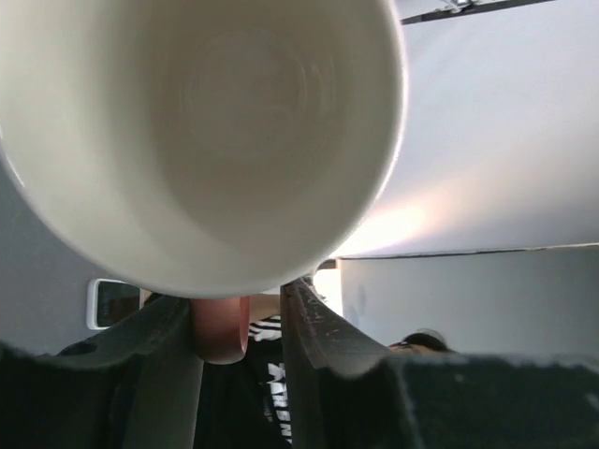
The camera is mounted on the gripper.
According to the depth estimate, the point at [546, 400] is 3 cm from the camera.
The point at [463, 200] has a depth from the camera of 198 cm.
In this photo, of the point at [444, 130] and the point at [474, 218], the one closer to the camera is the point at [444, 130].
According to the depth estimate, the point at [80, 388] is 4 cm from the camera.
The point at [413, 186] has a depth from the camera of 182 cm.
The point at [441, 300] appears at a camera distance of 260 cm.
